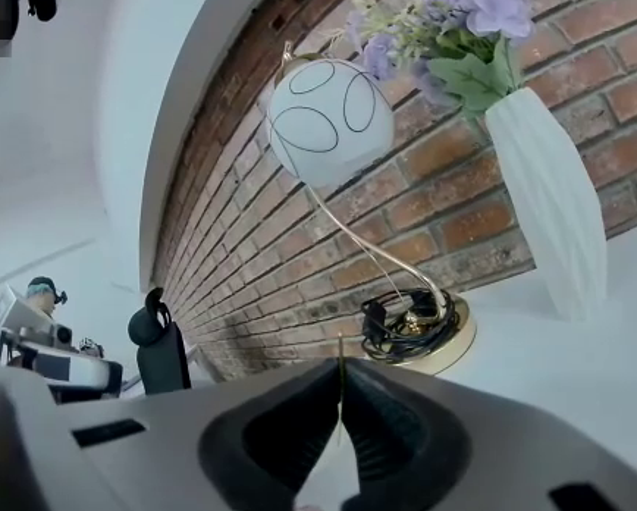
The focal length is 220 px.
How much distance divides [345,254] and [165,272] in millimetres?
1517

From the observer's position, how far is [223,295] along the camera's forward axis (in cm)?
89.0

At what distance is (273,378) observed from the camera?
79 mm

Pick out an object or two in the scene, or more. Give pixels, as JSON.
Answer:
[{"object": "spoon handle", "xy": [341, 357]}]

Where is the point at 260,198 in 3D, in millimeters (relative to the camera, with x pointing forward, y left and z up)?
(537, 145, 139)

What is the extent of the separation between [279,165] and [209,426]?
0.480 metres

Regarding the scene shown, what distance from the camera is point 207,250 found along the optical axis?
835 mm

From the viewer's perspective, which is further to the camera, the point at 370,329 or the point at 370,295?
the point at 370,295

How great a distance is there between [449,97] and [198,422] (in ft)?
0.847

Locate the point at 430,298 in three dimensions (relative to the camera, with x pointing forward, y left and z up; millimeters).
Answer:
(268, -147, -58)

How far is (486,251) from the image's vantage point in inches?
10.87

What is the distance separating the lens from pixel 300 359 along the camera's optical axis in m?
0.708

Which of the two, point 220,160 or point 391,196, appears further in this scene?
point 220,160

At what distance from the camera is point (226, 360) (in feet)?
4.194

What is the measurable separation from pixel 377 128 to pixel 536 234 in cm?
17.5

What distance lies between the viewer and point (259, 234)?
1.935 feet

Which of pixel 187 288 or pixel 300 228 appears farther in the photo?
pixel 187 288

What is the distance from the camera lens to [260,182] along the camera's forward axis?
20.36 inches
